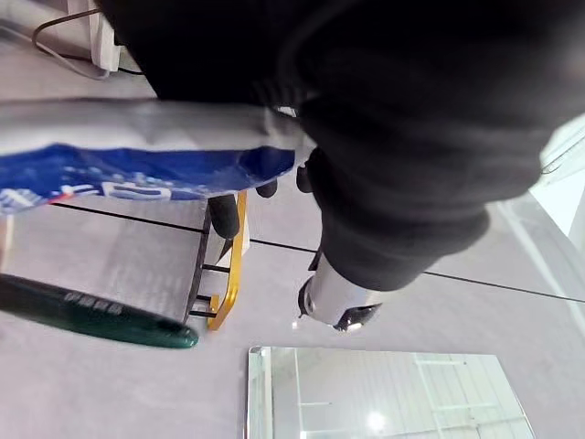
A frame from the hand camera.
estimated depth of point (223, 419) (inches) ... 13
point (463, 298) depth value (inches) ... 27
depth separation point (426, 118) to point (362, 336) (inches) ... 16
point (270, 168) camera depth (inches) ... 4
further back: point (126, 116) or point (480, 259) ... point (480, 259)
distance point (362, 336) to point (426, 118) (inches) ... 19
